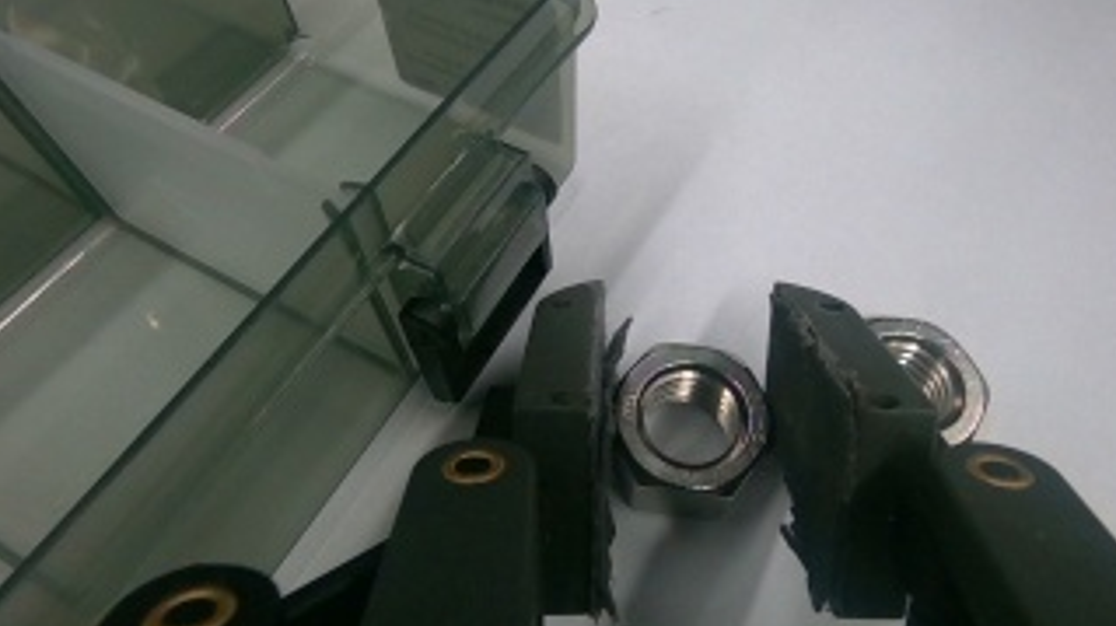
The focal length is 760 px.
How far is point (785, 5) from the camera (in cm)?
16.7
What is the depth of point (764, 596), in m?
0.10
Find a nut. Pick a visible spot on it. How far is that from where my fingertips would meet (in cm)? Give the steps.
Where the fingertips would meet: pixel (687, 351), depth: about 11.4 cm
Nut: pixel (690, 403), depth: about 9.9 cm
Forward = object depth - fingertip depth = 9.9 - 11.4 = -1.5 cm
Right of the fingertips: about -0.1 cm
Down from the fingertips: about 0.6 cm
Straight-line distance = sqrt(forward^2 + right^2 + down^2) = sqrt((-1.5)^2 + (-0.1)^2 + 0.6^2) = 1.6 cm
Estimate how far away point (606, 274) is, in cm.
12.7
